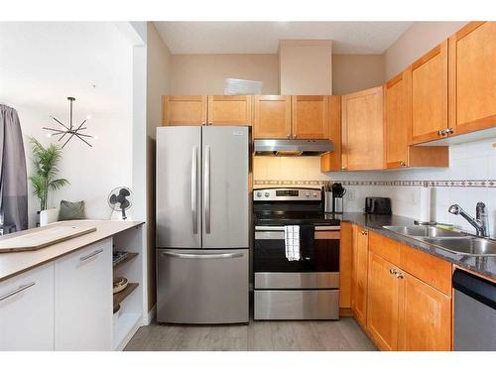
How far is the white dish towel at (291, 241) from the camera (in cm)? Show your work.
Edge pixels: (291, 225), (292, 261)
Physical span ≈ 31.0 cm
Span in pixels = √((292 - 291)² + (261 - 225)²) = 36 px
Focal length ≈ 250 px
Distance from the camera = focal length × physical span / span in pixels = 250 × 31.0 / 36 = 215.3 cm
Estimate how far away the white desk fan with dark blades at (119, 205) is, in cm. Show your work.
Edge pixels: (119, 186), (119, 220)
Physical span ≈ 33.2 cm
Span in pixels = 220 - 186 = 34 px
Distance from the camera = focal length × physical span / span in pixels = 250 × 33.2 / 34 = 244.1 cm
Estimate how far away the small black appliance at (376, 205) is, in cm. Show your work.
Edge pixels: (364, 206), (391, 206)
Physical span ≈ 28.2 cm
Span in pixels = 391 - 364 = 27 px
Distance from the camera = focal length × physical span / span in pixels = 250 × 28.2 / 27 = 261.1 cm
